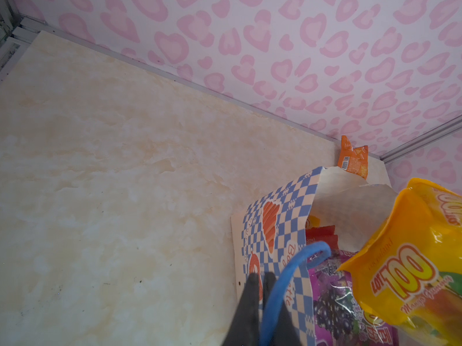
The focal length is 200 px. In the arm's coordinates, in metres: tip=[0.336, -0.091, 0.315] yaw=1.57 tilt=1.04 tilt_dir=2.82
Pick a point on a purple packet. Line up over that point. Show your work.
Purple packet: at (345, 327)
Spot straight below the gripper: (170, 285)
Offset right in the image ≈ 0.211 m
Offset up in the image ≈ -0.049 m
Image right, in the arm's axes = (cos(yaw), sin(yaw)) = (cos(1.57), sin(1.57)) = (0.001, 1.000)
Image up, in the arm's axes = (-sin(yaw), cos(yaw)) = (-1.000, 0.001)
Move = offset right × image right + offset up × image up = 0.211 × (0.001, 1.000) + (-0.049) × (-1.000, 0.001) = (0.049, 0.211) m
Target = tip + move = (0.336, -0.091) + (0.049, 0.211) = (0.385, 0.120) m
Distance to move = √(0.049² + 0.211²) = 0.217 m
Lined up before the move (within 0.02 m)? 0.217 ≥ 0.02, so no
